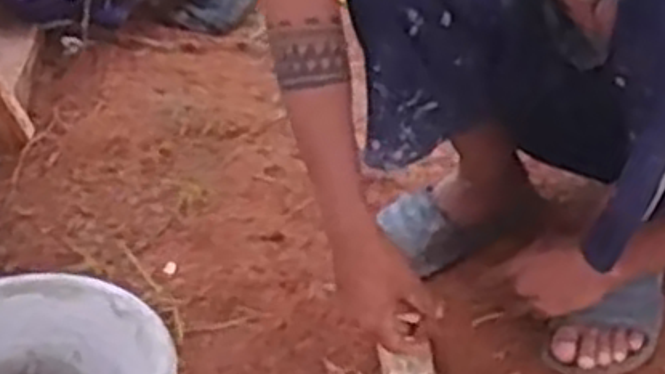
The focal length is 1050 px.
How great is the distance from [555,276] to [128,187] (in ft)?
2.090

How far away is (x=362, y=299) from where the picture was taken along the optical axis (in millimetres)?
1020

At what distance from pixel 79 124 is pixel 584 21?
2.760 ft

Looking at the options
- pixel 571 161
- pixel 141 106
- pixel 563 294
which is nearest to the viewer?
pixel 563 294

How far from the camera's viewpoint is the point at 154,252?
138.5 cm

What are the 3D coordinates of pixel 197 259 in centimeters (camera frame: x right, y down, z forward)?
(-17.6, 9.4, 136.5)

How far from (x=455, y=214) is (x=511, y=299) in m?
0.133

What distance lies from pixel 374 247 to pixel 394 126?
0.153m

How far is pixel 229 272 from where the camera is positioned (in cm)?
133.6

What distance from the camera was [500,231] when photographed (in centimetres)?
123.7

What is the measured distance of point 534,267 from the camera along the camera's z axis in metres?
1.139

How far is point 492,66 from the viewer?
3.556 feet

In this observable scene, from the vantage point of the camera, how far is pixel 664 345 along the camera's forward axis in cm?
112.4

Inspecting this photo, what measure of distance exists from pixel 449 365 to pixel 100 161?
63.3cm

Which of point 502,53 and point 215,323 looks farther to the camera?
point 215,323

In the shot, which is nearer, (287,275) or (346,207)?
(346,207)

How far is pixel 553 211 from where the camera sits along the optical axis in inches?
50.38

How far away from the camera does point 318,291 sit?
4.223 ft

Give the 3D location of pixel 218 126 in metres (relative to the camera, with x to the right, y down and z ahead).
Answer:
(-0.171, -0.091, 1.582)

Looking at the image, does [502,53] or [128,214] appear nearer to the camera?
[502,53]

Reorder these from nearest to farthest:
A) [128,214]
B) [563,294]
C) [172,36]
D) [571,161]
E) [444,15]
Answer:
[444,15], [563,294], [571,161], [128,214], [172,36]

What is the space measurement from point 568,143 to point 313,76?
0.383 m

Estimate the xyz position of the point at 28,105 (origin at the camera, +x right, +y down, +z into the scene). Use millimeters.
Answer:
(-476, -128, 1637)
